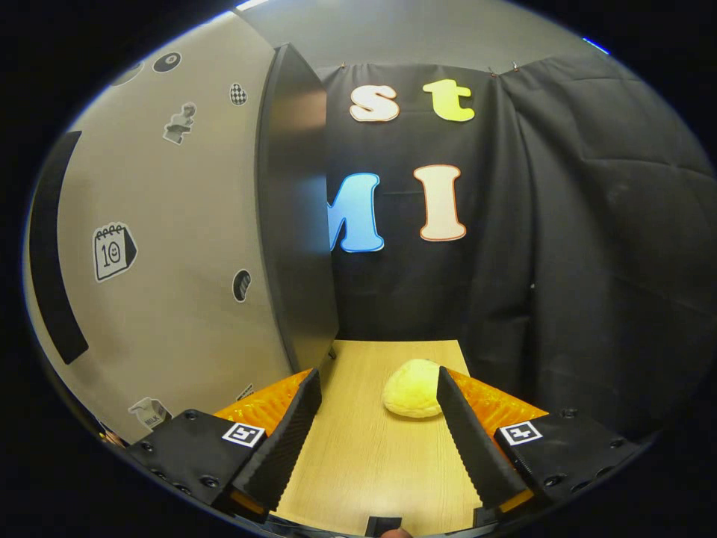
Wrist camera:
Seen from the camera, pixel (x=344, y=249) lies at a depth of 0.806 meters.
In this image, the depth of pixel (x=515, y=192) is roughly 0.637 meters.
The front-to-back separation from pixel (x=244, y=155) back to pixel (x=311, y=186) is 0.236 meters.
As the crow flies, pixel (x=244, y=155) to pixel (x=388, y=208) is 0.561 meters.
Pixel (x=388, y=208) is more remote from the camera than pixel (x=253, y=403) by 0.676 meters.
The image puts pixel (x=352, y=273) at a depth of 0.818 meters.
